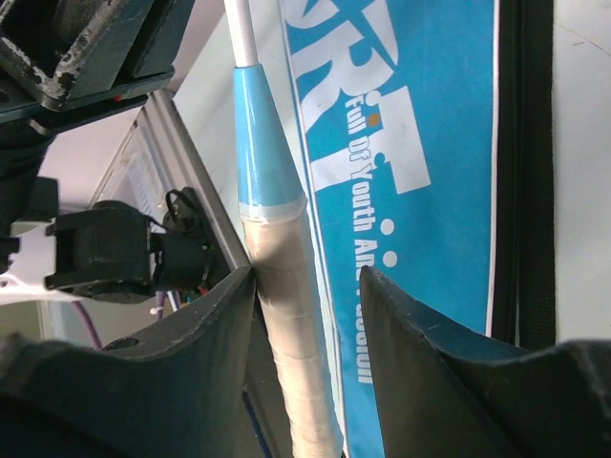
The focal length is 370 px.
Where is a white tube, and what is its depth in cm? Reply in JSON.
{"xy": [279, 242], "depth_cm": 13.1}
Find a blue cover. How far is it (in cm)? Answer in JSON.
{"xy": [395, 86], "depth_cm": 29.0}
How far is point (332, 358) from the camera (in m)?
0.300
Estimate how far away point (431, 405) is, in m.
0.064
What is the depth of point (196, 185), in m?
0.472
